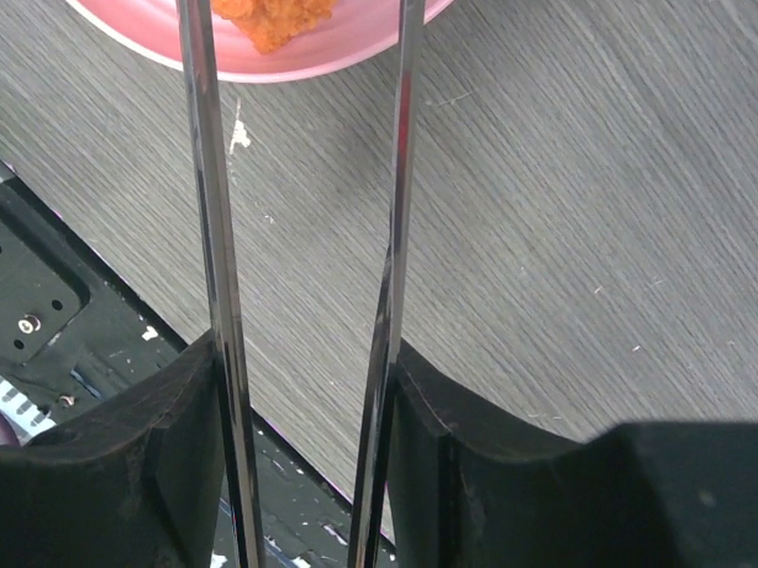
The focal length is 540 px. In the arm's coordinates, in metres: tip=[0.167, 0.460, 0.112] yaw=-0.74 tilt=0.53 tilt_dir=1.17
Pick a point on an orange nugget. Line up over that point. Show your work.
Orange nugget: at (273, 5)
Spot straight below the gripper: (348, 239)
Gap right in the image ≈ -0.021 m
Gap up in the image ≈ 0.091 m
Image right, in the arm's axes = (cos(yaw), sin(yaw)) = (cos(-0.74), sin(-0.74)) = (0.738, -0.674)
Image up, in the arm's axes = (-sin(yaw), cos(yaw)) = (0.674, 0.738)
Move = gap right · image right + gap up · image up = -0.021 · (0.738, -0.674) + 0.091 · (0.674, 0.738) = (0.046, 0.081) m
Target = tip + move = (0.167, 0.460) + (0.046, 0.081) = (0.213, 0.541) m
Distance to move = √(0.046² + 0.081²) = 0.093 m
Lined up before the move (within 0.02 m)? 0.093 ≥ 0.02, so no
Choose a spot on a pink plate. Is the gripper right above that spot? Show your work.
Pink plate: at (353, 50)
Spot straight below the gripper: (348, 239)
Gap right in the image ≈ 0.004 m
Gap up in the image ≈ 0.077 m
Image right, in the arm's axes = (cos(yaw), sin(yaw)) = (cos(-0.74), sin(-0.74)) = (0.738, -0.674)
Image up, in the arm's axes = (-sin(yaw), cos(yaw)) = (0.674, 0.738)
Move = gap right · image right + gap up · image up = 0.004 · (0.738, -0.674) + 0.077 · (0.674, 0.738) = (0.055, 0.054) m
Target = tip + move = (0.167, 0.460) + (0.055, 0.054) = (0.222, 0.514) m
Distance to move = √(0.055² + 0.054²) = 0.077 m
Lined up (within 0.02 m)? 0.077 ≥ 0.02, so no
